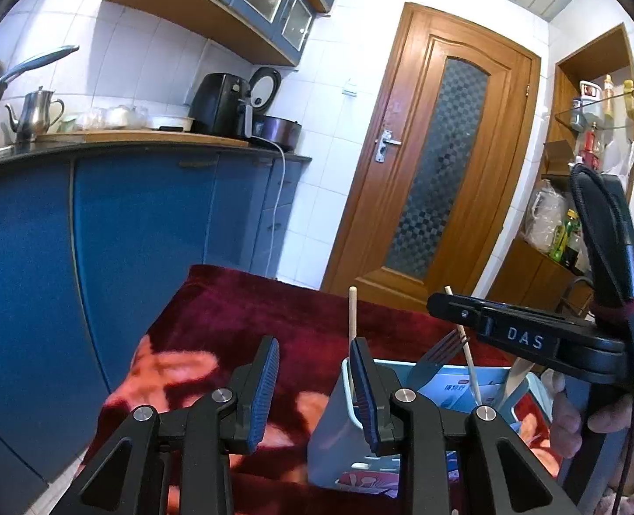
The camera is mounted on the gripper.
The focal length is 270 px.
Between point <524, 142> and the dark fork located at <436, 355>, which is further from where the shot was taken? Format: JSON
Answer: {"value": "point <524, 142>"}
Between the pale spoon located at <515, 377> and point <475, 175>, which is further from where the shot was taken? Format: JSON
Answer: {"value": "point <475, 175>"}
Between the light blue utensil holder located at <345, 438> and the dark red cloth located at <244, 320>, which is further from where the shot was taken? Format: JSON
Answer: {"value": "dark red cloth"}
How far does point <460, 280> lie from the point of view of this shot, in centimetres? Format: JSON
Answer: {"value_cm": 137.0}
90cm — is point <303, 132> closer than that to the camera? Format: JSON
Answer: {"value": false}
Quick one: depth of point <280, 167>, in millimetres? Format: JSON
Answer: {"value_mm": 1162}
